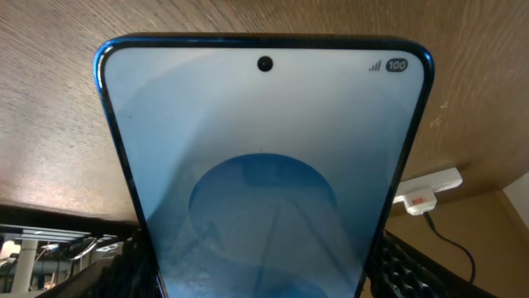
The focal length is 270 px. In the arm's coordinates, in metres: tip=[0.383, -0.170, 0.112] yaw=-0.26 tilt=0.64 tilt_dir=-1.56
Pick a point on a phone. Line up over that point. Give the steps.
Phone: at (263, 122)
Going straight down, the gripper lands at: (262, 244)
Offset right in the image ≈ 0.004 m
Offset up in the image ≈ 0.044 m
Image right, in the arm's axes = (cos(yaw), sin(yaw)) = (cos(-0.26), sin(-0.26)) = (0.966, -0.257)
Image up, in the arm's axes = (-sin(yaw), cos(yaw)) = (0.257, 0.966)
Move = offset right * image right + offset up * image up = 0.004 * (0.966, -0.257) + 0.044 * (0.257, 0.966) = (0.015, 0.041) m
Target = tip + move = (0.383, -0.170) + (0.015, 0.041) = (0.398, -0.129) m
Length of the move = sqrt(0.015^2 + 0.041^2) = 0.044 m
Lined up already (within 0.02 m)? 0.044 >= 0.02, so no
